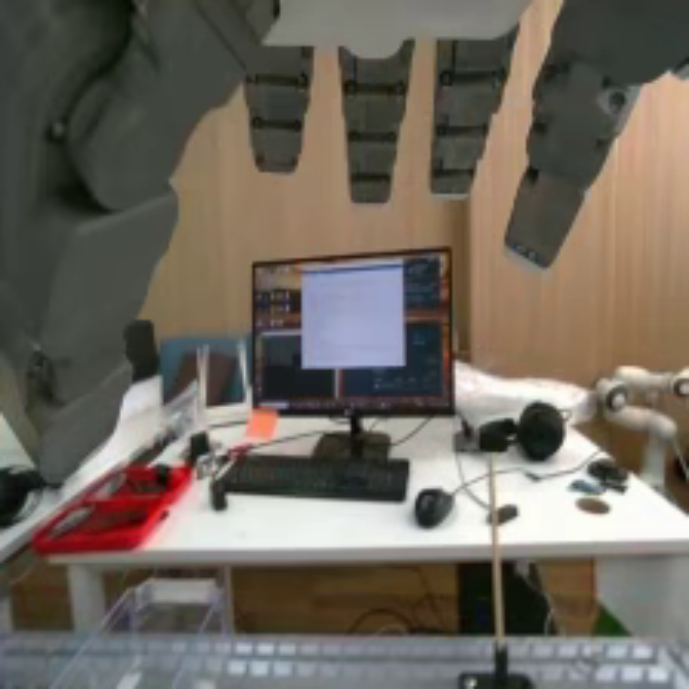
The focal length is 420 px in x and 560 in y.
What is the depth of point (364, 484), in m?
0.92
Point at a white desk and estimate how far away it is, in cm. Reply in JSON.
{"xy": [309, 530], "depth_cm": 79.3}
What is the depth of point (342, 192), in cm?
268.9
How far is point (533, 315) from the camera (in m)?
2.44
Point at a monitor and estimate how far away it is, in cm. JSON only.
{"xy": [349, 330], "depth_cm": 110.0}
